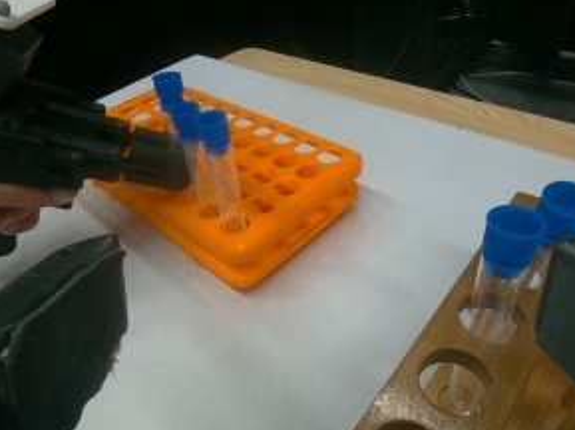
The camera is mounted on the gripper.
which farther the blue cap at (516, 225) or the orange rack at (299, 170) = the orange rack
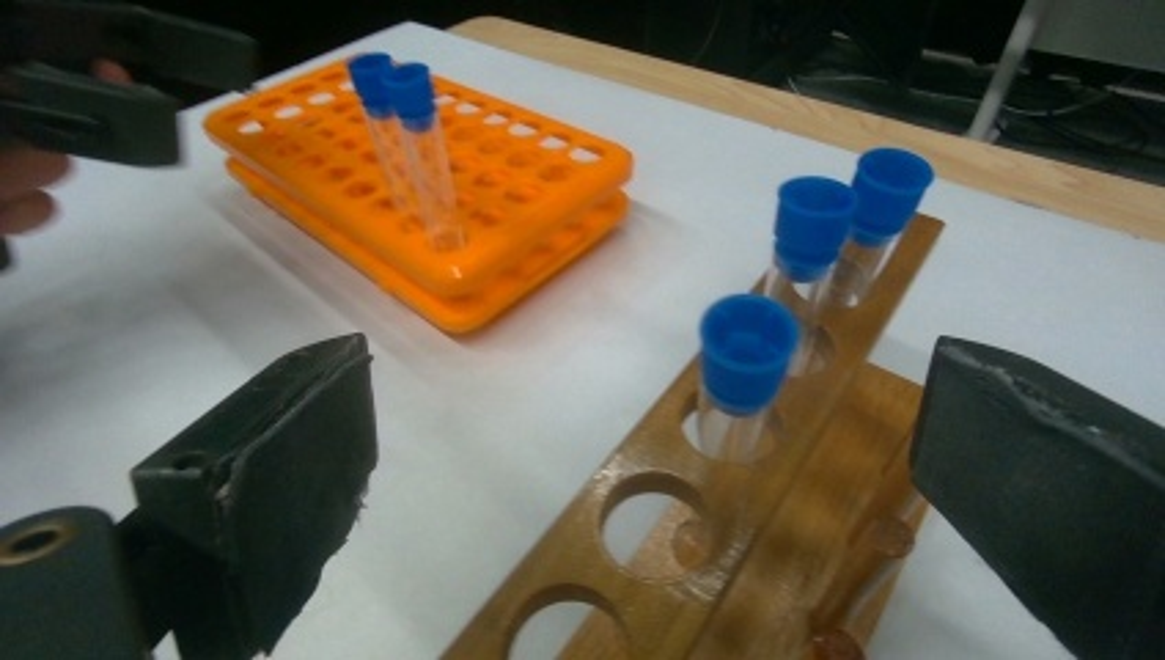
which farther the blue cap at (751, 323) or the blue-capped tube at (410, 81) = the blue-capped tube
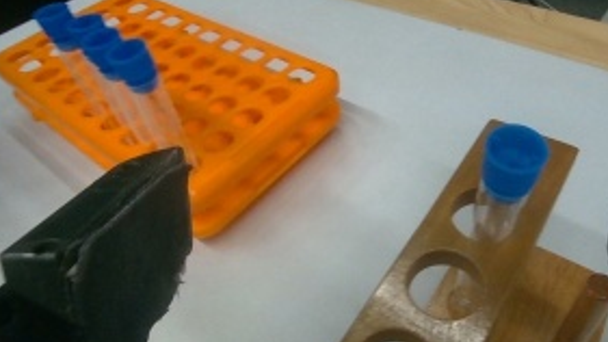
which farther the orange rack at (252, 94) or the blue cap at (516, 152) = the orange rack
